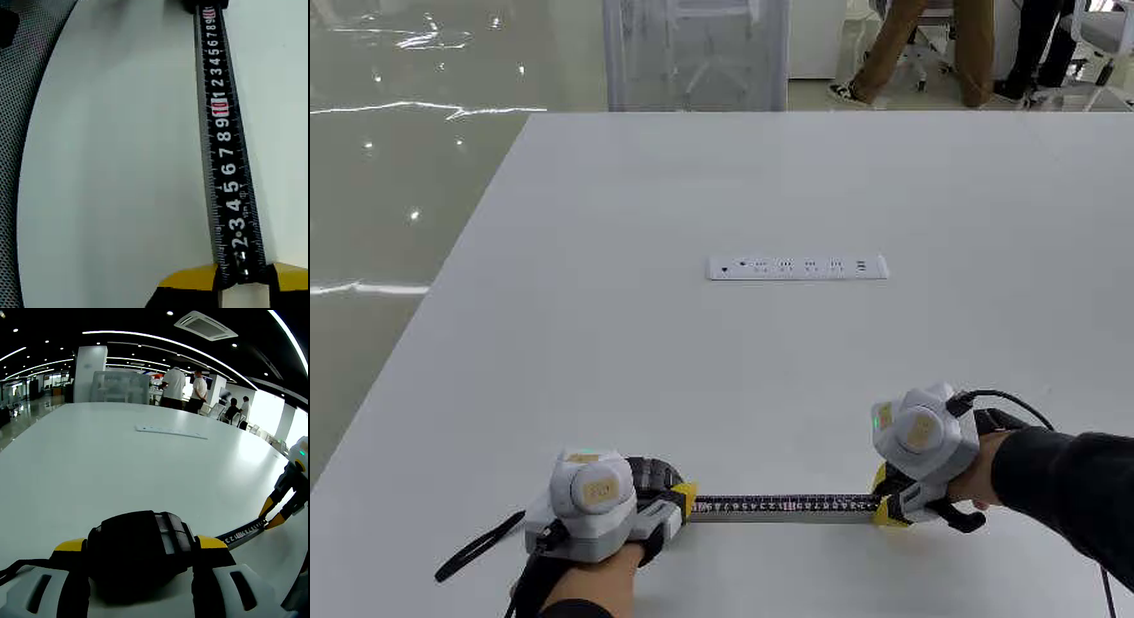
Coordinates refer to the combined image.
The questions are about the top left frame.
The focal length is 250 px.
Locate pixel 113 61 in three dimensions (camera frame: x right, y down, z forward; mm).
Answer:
(-42, -82, 217)

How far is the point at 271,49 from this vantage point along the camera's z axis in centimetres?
16.3

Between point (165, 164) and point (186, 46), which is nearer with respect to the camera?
point (165, 164)

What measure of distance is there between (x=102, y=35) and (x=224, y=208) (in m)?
0.215

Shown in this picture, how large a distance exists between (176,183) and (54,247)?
10.9 cm

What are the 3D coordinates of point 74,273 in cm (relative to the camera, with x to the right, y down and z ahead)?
(-6.3, 8.2, 15.9)

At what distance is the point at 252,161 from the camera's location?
139 millimetres

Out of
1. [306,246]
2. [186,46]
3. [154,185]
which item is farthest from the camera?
[186,46]

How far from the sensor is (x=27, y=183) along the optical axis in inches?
8.06

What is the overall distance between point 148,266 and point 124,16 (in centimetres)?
23.8

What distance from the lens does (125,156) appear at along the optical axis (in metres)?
0.173

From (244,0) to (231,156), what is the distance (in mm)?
166

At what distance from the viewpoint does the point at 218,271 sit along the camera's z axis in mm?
101

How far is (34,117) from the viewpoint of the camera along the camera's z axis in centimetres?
23.2

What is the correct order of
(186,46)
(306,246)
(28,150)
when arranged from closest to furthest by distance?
1. (306,246)
2. (186,46)
3. (28,150)

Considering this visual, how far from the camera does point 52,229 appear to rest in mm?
177

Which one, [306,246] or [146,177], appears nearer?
[306,246]

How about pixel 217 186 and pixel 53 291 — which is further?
pixel 53 291

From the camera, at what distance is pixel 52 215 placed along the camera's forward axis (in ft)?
0.597

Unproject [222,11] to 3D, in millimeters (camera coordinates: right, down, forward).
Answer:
(55, -132, 196)

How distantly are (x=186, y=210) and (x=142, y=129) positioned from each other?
0.065m

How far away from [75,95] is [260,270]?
0.200 m

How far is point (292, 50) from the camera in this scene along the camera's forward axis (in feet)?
0.512
